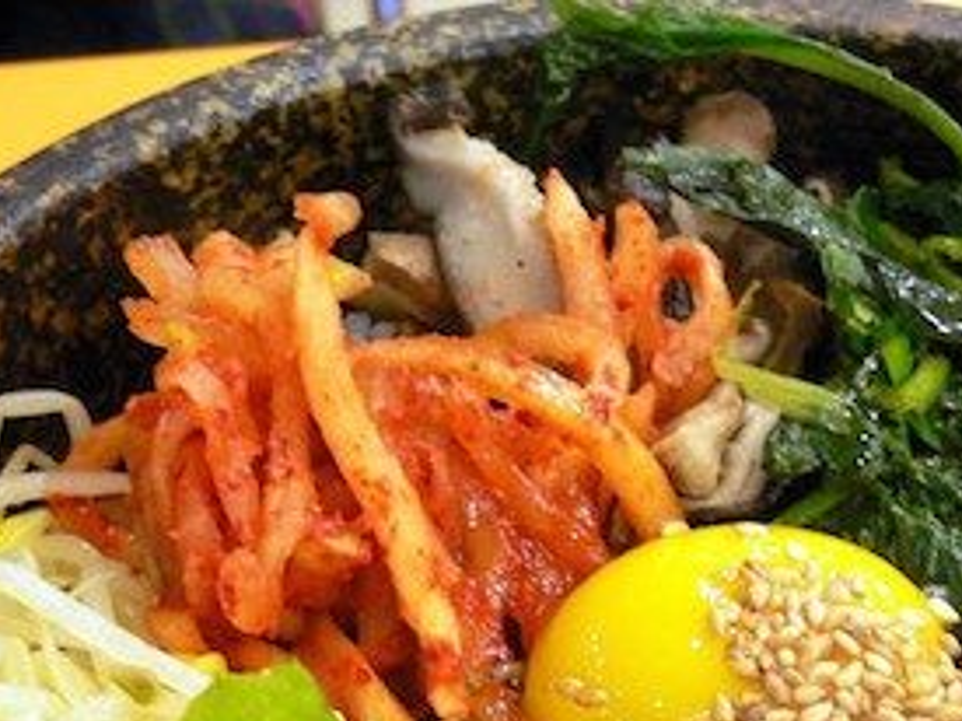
I need the actual distance from the spot at pixel (369, 477) to the dark green leafy vegetable near (876, 271), not the on-screen one.
0.061 metres

distance camera the dark green leafy vegetable near (876, 271)
0.350 metres

What depth does the camera see the sliced mushroom near (481, 222) at?
0.348 metres

The spot at pixel (309, 320): more than 0.5 metres from the lens or not?
no

what is distance of the spot at pixel (369, 477) to the camera
0.323 metres

